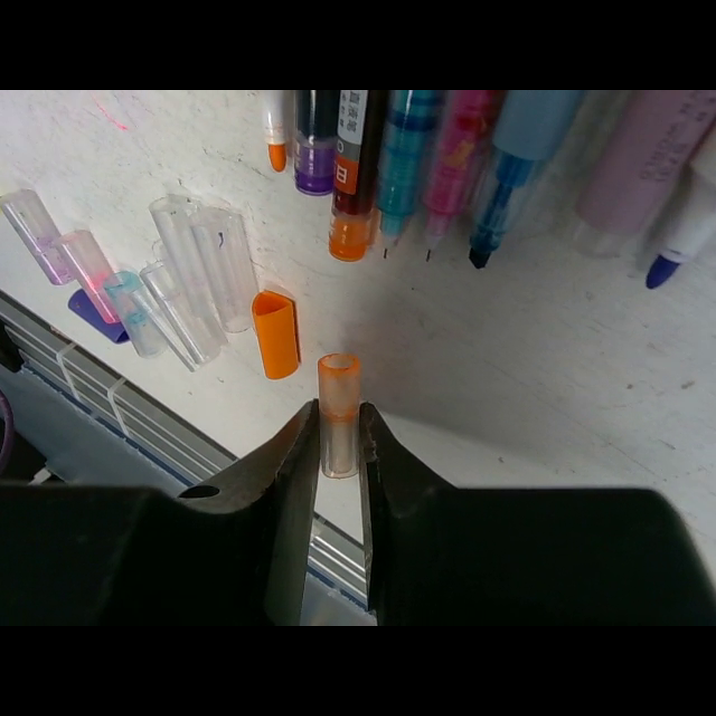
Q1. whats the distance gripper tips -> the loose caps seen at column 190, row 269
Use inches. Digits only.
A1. 3

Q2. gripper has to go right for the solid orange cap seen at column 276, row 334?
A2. no

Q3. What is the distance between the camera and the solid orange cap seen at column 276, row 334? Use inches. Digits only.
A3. 6

